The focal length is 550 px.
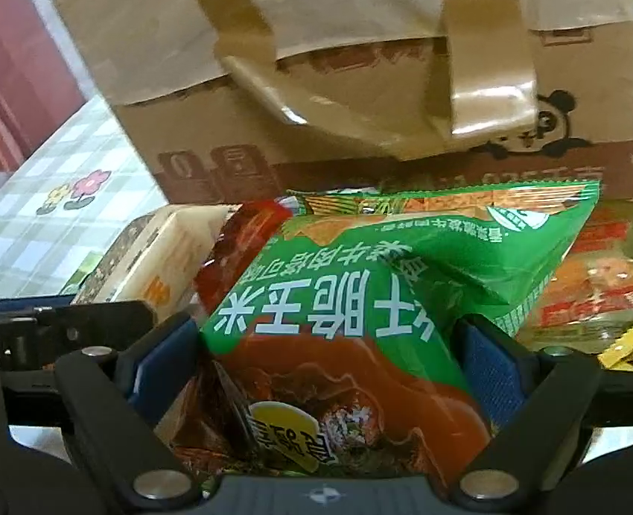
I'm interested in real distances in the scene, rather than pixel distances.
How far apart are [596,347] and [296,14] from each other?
0.601 ft

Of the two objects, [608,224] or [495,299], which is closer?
[495,299]

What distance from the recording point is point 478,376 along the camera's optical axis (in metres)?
0.11

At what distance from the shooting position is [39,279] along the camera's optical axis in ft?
1.26

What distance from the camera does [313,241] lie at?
0.457 ft

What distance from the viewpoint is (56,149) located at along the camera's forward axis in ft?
1.87

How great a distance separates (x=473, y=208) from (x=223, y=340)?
0.07m

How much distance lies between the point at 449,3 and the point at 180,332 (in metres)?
0.16

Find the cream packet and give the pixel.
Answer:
(164, 253)

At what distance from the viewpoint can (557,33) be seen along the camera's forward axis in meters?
0.19

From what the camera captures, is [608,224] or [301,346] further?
[608,224]

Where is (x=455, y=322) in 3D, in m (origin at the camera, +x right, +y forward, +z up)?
(0.032, 0.126, -0.015)

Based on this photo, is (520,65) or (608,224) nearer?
(520,65)

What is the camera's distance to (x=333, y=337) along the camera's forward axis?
4.33 inches

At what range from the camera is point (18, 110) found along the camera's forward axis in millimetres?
610

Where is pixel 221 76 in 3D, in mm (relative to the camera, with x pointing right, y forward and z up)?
(-47, 260, 88)

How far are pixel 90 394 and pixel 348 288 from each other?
59 millimetres

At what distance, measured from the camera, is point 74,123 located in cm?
61.3
